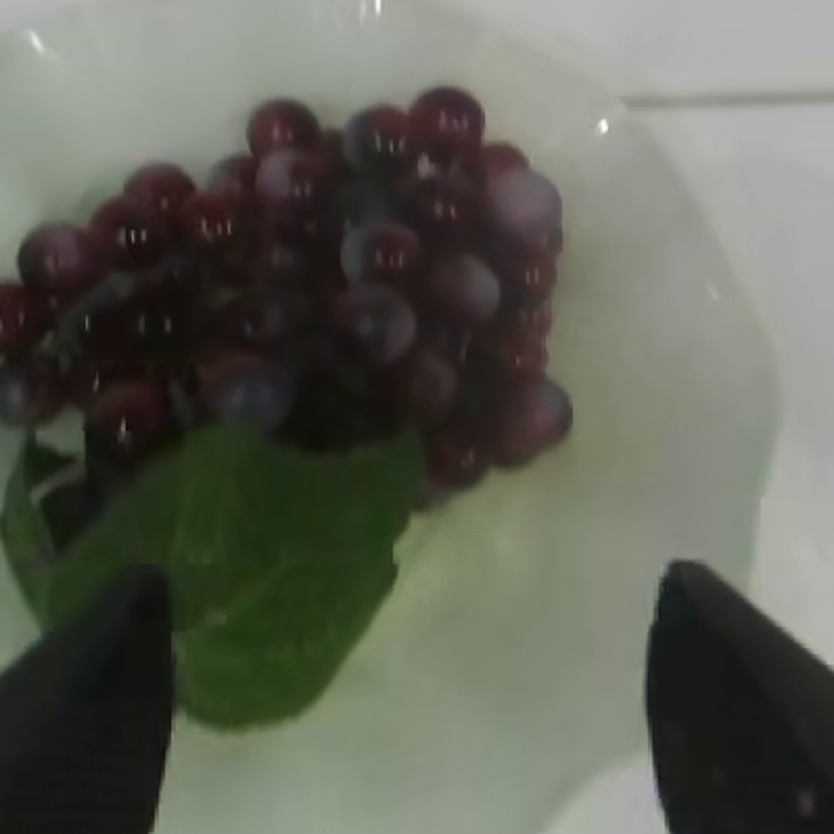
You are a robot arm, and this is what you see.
- What's the distance from the claw tips to the grape at pixel (9,314) in centimetres?
= 16.1
